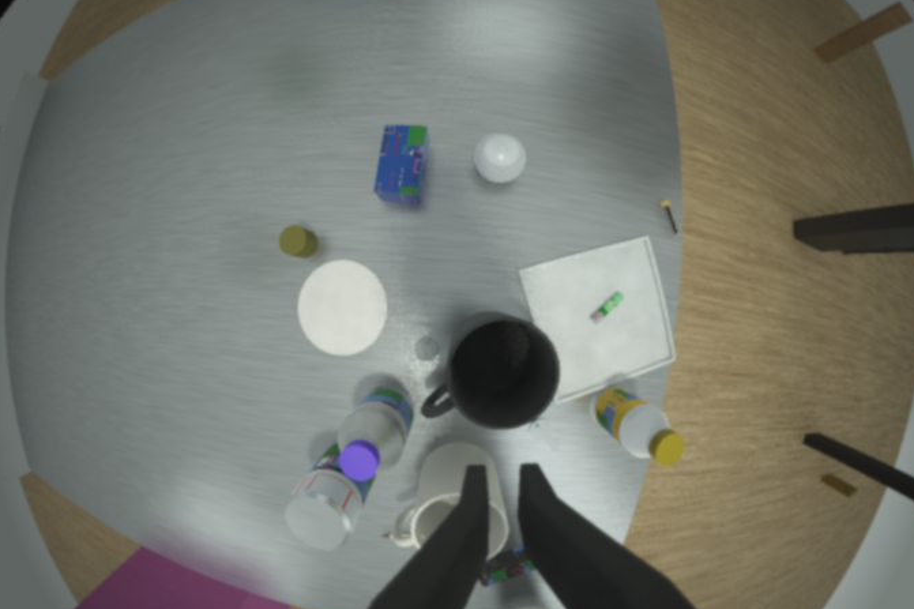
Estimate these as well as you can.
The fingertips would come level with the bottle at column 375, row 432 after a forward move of 16 centimeters.
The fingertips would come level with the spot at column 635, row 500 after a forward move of 27 centimeters.
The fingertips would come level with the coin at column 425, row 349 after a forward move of 27 centimeters.
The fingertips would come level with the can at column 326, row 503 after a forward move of 14 centimeters.
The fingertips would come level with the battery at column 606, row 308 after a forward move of 26 centimeters.
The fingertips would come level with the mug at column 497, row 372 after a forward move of 26 centimeters.
